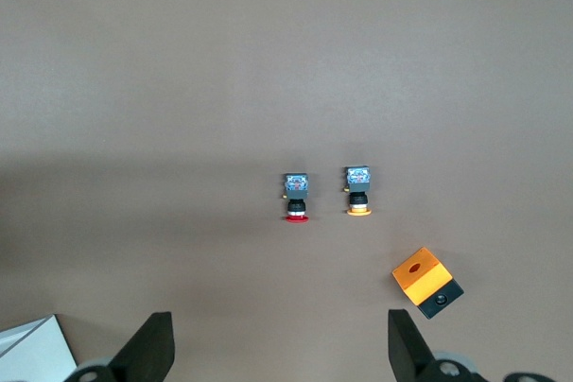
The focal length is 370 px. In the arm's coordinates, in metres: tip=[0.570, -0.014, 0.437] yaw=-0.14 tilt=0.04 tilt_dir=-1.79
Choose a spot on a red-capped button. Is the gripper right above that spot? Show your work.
Red-capped button: at (298, 197)
Spot straight below the gripper: (296, 182)
Error right in the image ≈ 0.003 m
Error up in the image ≈ -0.023 m
Image right, in the arm's axes = (cos(yaw), sin(yaw)) = (cos(-0.14), sin(-0.14)) = (0.990, -0.140)
Image up, in the arm's axes = (-sin(yaw), cos(yaw)) = (0.140, 0.990)
Move = error right × image right + error up × image up = 0.003 × (0.990, -0.140) + (-0.023) × (0.140, 0.990) = (0.000, -0.023) m
Goal = tip + move = (0.570, -0.014) + (0.000, -0.023) = (0.570, -0.037) m
Distance to move = √(0.000² + (-0.023)²) = 0.023 m
Lined up (within 0.02 m)? 0.023 ≥ 0.02, so no
